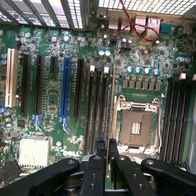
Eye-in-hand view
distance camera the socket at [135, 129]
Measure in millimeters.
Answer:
The socket at [135, 129] sits about 258 millimetres away.
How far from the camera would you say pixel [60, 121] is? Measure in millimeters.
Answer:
It's 236 millimetres away.
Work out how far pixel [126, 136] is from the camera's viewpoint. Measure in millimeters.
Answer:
Looks like 258 millimetres.
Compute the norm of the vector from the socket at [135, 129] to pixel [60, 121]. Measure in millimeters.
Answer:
approx 119 millimetres
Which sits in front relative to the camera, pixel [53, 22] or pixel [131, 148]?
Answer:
That's pixel [53, 22].
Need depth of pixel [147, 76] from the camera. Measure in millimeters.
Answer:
Around 256 millimetres.
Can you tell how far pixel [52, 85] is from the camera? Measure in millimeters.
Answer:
Estimated at 249 millimetres.
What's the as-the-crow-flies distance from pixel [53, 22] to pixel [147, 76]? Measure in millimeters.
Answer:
~160 millimetres
